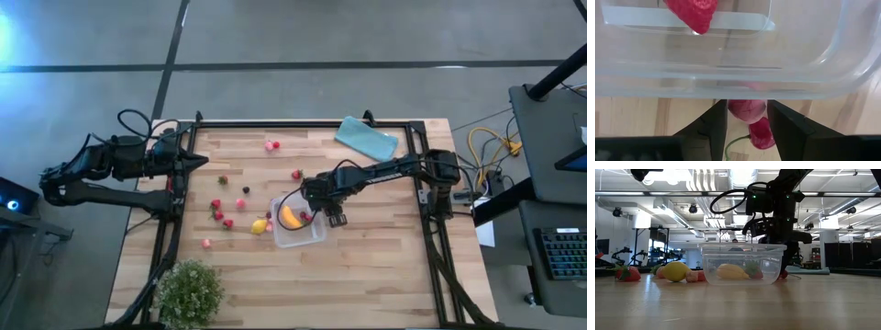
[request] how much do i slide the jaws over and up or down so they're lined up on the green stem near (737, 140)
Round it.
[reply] 0.01 m to the left; 0.04 m down
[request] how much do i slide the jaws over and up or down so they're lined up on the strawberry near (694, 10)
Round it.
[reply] 0.03 m to the left; 0.06 m up
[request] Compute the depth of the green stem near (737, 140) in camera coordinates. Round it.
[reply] 0.13 m
